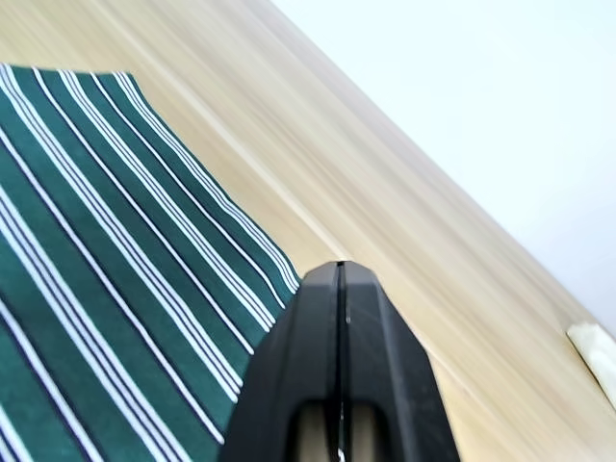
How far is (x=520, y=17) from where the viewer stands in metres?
0.420

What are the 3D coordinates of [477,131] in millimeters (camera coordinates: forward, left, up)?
(502, -285, 198)

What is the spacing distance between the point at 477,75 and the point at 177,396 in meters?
0.584

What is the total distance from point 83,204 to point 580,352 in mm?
580

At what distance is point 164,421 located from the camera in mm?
118

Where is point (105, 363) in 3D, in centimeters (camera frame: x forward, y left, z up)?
(11.6, 8.2, -4.6)

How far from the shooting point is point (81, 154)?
17.6cm

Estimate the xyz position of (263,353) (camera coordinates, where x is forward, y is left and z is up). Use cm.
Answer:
(6.3, 1.1, -2.3)

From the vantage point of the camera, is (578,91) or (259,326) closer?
(259,326)

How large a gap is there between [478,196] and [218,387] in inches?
22.03

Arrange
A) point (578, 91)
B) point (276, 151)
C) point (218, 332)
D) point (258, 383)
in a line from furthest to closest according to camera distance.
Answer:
1. point (578, 91)
2. point (276, 151)
3. point (218, 332)
4. point (258, 383)

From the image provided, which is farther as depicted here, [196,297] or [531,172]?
[531,172]

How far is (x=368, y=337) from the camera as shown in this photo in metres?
0.062

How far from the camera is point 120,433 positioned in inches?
4.23

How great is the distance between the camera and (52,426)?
9.7 centimetres

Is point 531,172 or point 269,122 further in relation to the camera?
point 531,172

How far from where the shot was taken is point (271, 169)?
10.76 inches

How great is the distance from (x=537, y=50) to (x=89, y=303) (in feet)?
2.008

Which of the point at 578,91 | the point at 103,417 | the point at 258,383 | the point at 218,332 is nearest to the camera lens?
the point at 258,383

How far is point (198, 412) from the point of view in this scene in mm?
126

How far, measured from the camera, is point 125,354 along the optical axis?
122 millimetres

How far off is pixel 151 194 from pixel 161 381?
116mm

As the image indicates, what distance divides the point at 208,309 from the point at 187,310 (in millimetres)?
11
